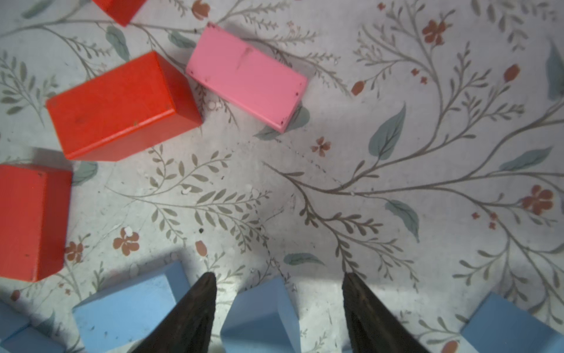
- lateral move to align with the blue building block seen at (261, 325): left 0.4 in
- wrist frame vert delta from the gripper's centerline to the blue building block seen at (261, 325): down 0.6 in
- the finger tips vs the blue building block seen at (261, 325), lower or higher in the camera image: higher
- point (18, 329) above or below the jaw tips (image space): below
